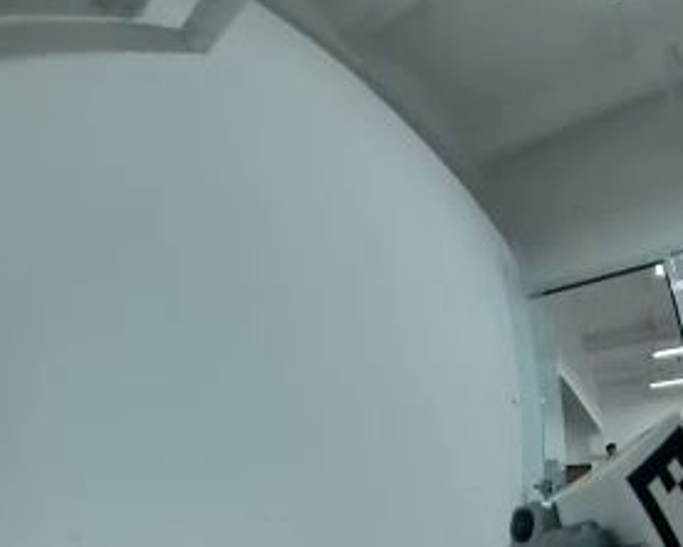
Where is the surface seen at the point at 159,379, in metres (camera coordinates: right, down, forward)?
(-0.266, 0.150, 0.495)

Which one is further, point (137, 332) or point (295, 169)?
point (295, 169)

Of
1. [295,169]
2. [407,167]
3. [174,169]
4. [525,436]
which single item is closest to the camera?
[174,169]

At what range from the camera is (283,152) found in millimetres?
980

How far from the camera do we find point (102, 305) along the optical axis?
47.2 cm

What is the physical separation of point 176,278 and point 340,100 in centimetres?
103.4

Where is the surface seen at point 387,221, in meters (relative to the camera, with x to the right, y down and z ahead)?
(0.144, -0.164, 1.274)

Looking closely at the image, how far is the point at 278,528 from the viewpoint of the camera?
0.55 meters

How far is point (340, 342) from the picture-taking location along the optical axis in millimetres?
863

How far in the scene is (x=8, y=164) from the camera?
439mm

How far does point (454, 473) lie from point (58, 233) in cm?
124.5

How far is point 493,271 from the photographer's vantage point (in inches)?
83.39

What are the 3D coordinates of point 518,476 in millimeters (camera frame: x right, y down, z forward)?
(904, 882, 1650)

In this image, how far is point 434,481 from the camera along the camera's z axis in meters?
1.01

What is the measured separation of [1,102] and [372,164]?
1.09 metres

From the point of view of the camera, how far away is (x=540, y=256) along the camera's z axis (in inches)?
112.64

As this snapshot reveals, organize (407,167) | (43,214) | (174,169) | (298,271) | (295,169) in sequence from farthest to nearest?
(407,167), (295,169), (298,271), (174,169), (43,214)

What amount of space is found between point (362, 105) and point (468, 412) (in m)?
1.19

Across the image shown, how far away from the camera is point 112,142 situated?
0.60 meters

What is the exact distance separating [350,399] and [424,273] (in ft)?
2.16

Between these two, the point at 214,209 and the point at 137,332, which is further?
the point at 214,209

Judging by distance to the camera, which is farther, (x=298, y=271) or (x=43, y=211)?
(x=298, y=271)

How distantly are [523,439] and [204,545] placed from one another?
1859mm
